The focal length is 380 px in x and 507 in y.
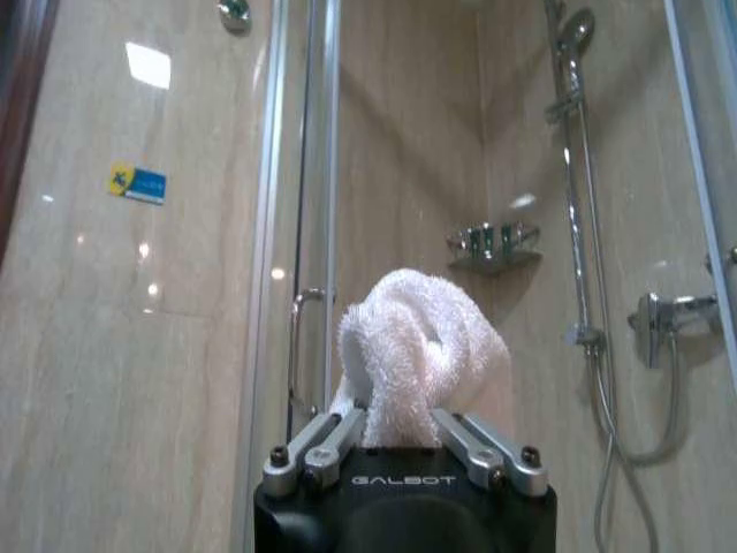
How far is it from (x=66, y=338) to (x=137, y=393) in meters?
0.18

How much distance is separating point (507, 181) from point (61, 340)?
4.583ft

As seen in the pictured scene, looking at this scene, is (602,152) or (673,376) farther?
(602,152)

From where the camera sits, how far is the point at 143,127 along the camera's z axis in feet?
3.38

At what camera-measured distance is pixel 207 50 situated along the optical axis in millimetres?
1141

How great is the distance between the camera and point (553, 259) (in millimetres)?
1209

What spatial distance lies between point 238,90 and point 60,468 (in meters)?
0.87

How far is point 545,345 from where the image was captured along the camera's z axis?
1.20 m

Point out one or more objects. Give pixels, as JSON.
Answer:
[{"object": "towel", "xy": [415, 351]}]

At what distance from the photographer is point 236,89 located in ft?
3.78

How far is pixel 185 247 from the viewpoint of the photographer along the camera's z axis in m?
1.01

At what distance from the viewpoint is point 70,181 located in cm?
93.8

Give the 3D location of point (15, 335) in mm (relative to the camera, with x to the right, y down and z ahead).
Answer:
(-806, 92, 838)

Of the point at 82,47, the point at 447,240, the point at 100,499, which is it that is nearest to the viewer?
the point at 100,499

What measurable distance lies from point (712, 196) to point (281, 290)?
2.945ft

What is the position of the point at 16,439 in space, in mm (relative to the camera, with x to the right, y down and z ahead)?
(-773, 257, 807)

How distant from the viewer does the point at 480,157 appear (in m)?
1.51

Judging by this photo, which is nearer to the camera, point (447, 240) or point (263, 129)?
point (263, 129)
